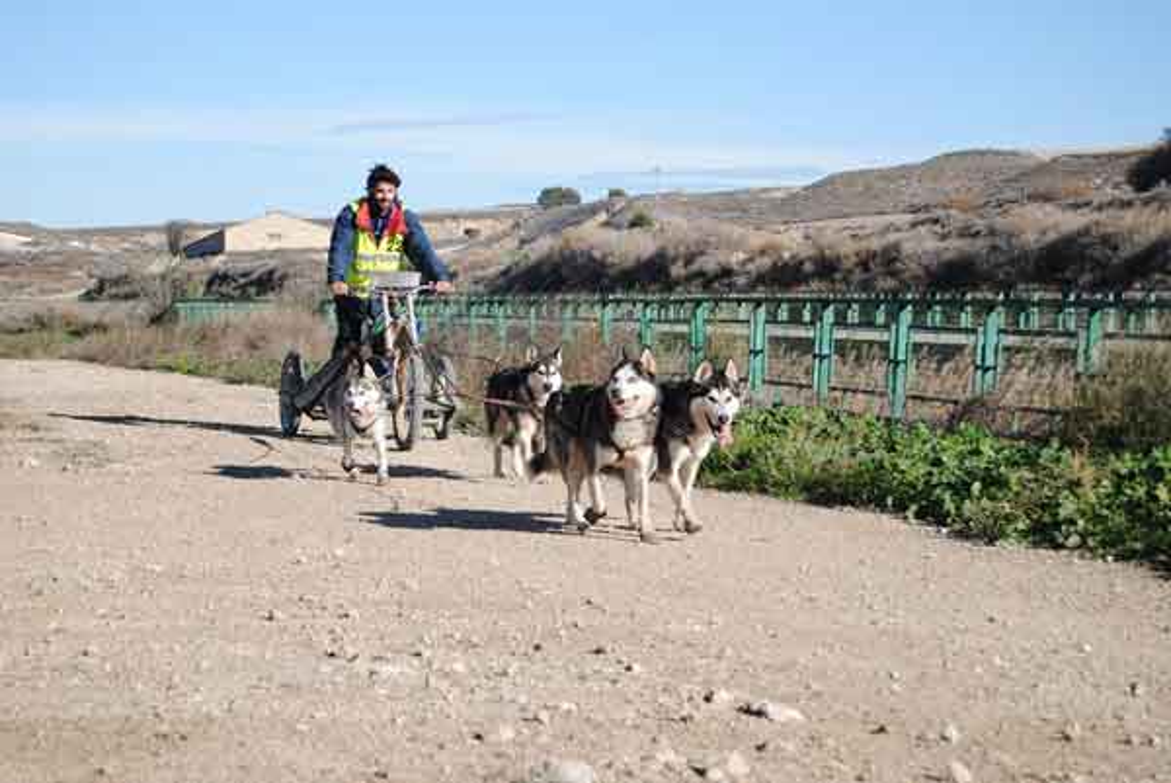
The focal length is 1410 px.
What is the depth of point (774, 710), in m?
5.14
